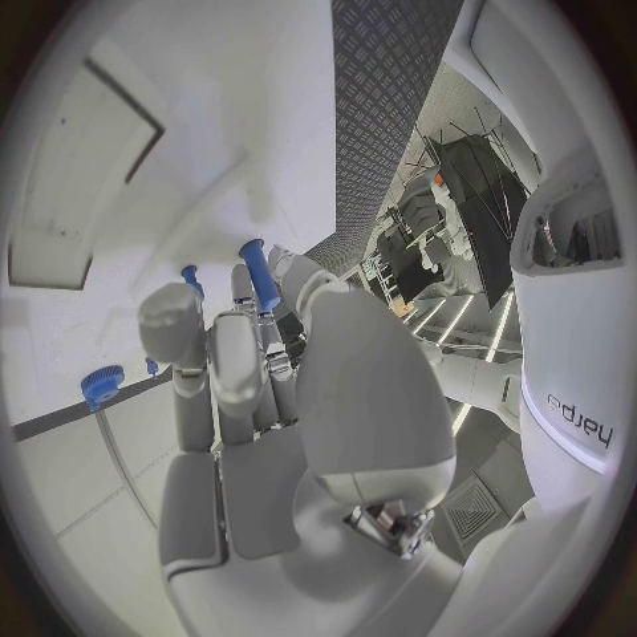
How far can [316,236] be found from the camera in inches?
8.10

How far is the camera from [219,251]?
11.5cm

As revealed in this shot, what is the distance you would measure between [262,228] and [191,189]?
0.070 meters

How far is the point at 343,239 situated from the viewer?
0.902ft

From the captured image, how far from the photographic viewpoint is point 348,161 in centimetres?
11.8

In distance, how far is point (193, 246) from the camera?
91 mm

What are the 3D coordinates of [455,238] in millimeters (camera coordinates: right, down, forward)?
(2001, -883, 1918)

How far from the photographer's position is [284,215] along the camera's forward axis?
0.441ft

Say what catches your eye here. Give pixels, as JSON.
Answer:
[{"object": "blue peg", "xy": [258, 275]}]

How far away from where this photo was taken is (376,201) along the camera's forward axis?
210 millimetres

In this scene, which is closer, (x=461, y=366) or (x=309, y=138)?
(x=309, y=138)

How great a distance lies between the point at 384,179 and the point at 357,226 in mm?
93

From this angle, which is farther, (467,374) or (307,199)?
(467,374)

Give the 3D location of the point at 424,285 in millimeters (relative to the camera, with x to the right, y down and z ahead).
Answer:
(1694, -380, 2380)

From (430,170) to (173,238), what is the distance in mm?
1474

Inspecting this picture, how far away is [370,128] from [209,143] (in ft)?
0.349

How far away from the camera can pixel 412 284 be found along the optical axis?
2441 millimetres

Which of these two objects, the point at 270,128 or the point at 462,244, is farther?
the point at 462,244
